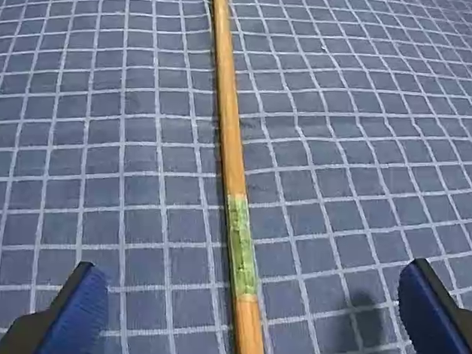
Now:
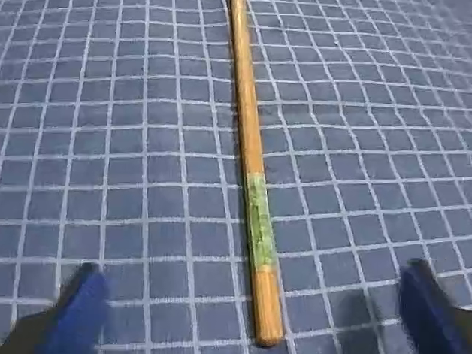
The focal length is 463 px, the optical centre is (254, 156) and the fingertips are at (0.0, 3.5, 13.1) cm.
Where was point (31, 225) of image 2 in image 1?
[7, 250]
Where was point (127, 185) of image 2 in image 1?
[103, 207]
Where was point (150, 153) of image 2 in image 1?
[128, 173]
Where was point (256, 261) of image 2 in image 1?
[237, 290]
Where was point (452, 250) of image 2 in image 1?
[444, 269]
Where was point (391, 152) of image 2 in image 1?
[381, 165]
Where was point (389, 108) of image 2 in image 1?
[379, 117]
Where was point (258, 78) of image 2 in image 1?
[241, 89]
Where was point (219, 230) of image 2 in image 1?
[199, 255]
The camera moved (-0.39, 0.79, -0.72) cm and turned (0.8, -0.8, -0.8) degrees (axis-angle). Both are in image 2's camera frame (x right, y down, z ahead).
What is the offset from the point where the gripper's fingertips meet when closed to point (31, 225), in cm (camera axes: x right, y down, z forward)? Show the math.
Same point in image 1: (7, 250)
Lens distortion: too large to triangulate
Estimated depth ≈ 12.7 cm
Right of the camera ≈ -6.7 cm
Down from the camera ≈ 2.1 cm
Offset = (right, down, depth) - fingertips = (-6.7, 2.1, 12.7) - (0.0, 3.5, 13.1) = (-6.7, -1.4, -0.4) cm
Between the fingers? no
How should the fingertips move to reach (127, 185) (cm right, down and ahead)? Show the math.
Same point in image 1: (103, 207)
Lens distortion: too large to triangulate
Estimated depth ≈ 14.2 cm
Right of the camera = (x - centre x) × depth / focal length = (127 - 254) × 14.2 / 463 = -3.9 cm
Down from the camera = (y - centre y) × depth / focal length = (185 - 156) × 14.2 / 463 = 0.9 cm
Offset = (right, down, depth) - fingertips = (-3.9, 0.9, 14.2) - (0.0, 3.5, 13.1) = (-3.9, -2.6, 1.1) cm
Between the fingers? no
